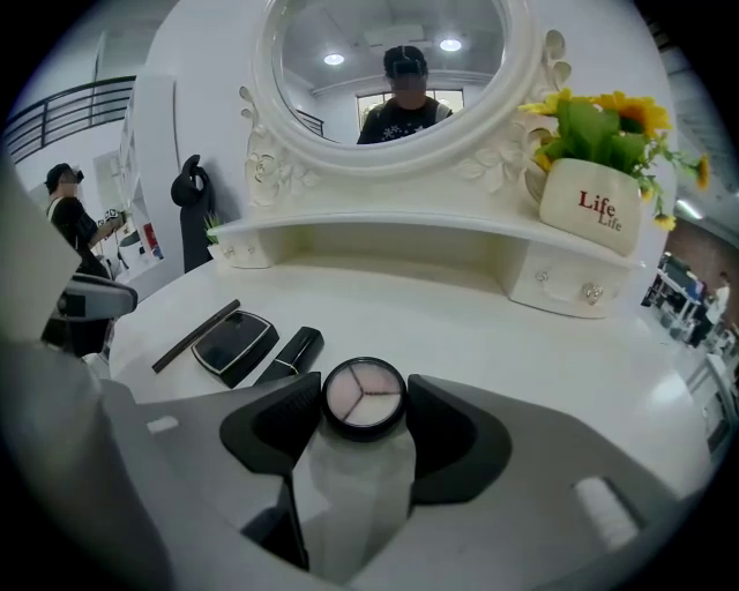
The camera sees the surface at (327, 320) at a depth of 17 cm.
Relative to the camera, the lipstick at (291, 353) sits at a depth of 11 cm.
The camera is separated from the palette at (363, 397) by 9 cm.
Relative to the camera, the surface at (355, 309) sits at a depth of 19 cm.
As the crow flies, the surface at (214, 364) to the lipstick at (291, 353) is 7 cm.
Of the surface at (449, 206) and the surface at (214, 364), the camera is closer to the surface at (214, 364).
